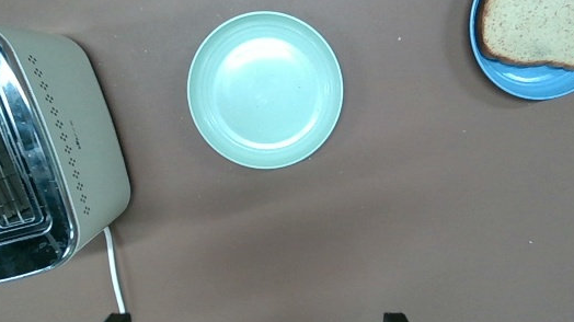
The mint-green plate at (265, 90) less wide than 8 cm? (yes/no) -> No.
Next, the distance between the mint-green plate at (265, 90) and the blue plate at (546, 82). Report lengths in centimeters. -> 37.2
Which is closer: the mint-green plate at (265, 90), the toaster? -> toaster
